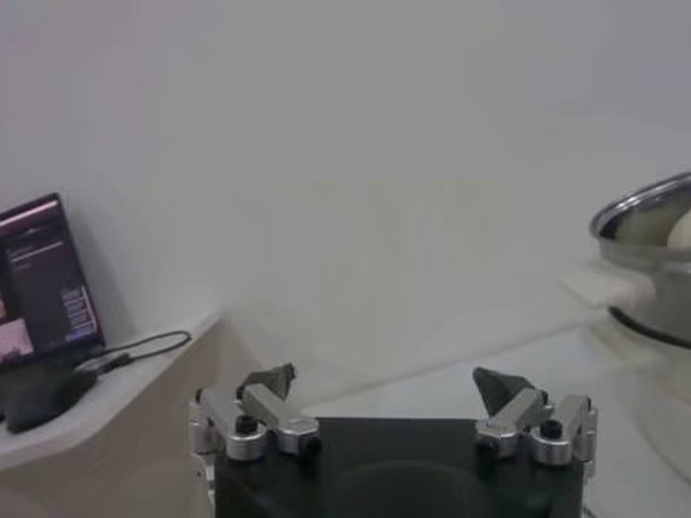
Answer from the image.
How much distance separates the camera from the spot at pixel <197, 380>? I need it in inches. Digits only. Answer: 31.1
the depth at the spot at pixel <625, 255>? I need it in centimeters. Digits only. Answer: 33.6
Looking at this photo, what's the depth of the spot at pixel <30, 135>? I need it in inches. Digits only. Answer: 29.2
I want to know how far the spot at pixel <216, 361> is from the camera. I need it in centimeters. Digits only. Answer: 77.8
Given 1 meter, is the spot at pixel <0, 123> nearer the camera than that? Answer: Yes
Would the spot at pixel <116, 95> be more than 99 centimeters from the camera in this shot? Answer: No
